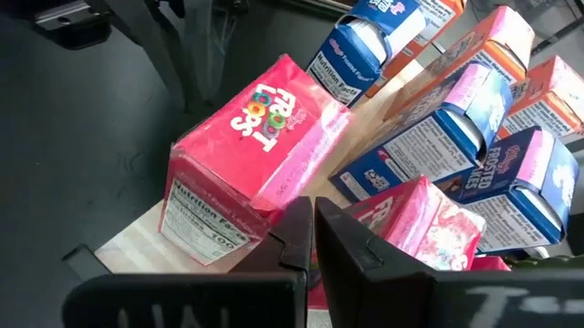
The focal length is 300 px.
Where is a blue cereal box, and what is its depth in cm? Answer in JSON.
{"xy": [434, 140], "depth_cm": 16.9}
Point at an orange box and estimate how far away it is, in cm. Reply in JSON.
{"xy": [441, 14], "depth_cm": 22.8}
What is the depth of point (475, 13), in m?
2.852
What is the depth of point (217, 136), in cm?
10.5
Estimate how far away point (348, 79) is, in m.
0.167
